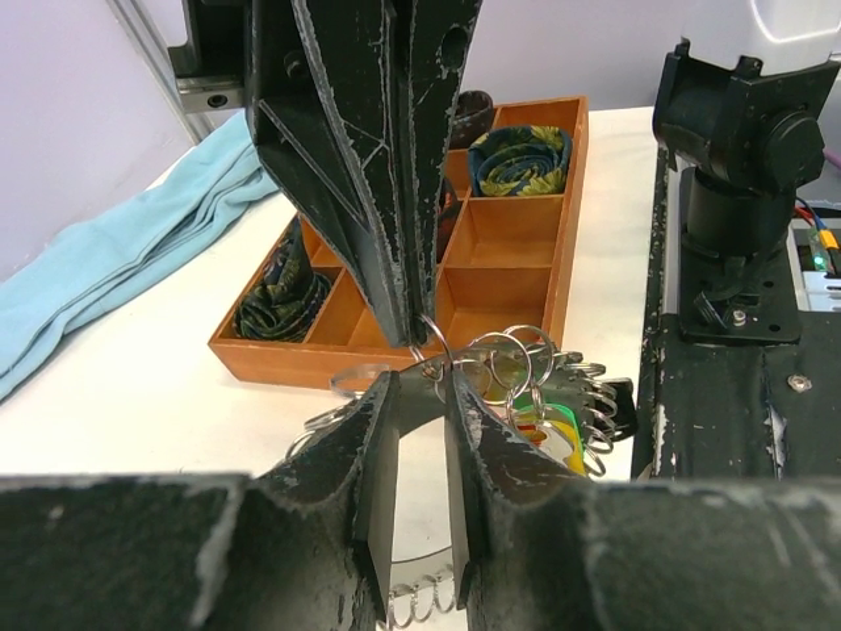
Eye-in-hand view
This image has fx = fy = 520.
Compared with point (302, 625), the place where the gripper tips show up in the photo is higher.
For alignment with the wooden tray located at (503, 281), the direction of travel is right.
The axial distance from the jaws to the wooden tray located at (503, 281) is 179 mm.
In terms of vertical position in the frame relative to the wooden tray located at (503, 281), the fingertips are further down.
